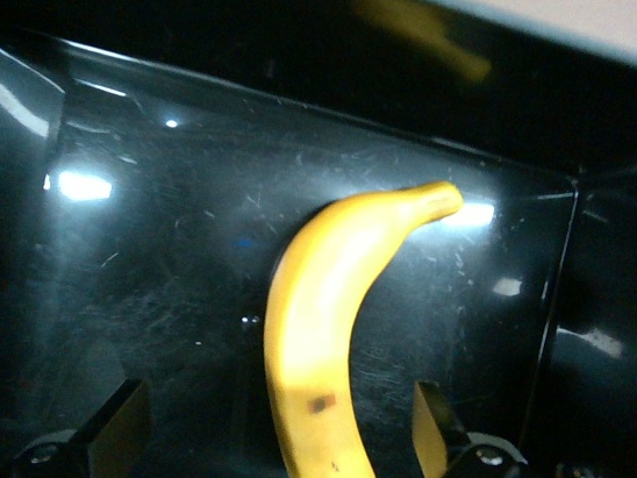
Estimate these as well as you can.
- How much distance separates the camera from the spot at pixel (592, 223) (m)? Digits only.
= 0.227
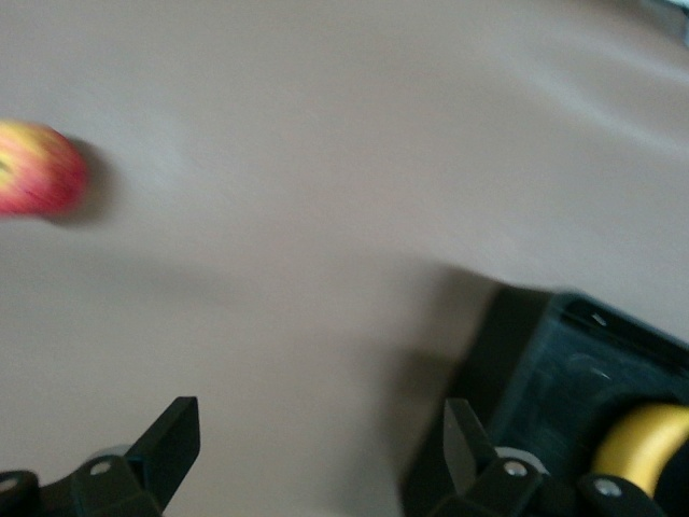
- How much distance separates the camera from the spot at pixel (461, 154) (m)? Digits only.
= 0.356
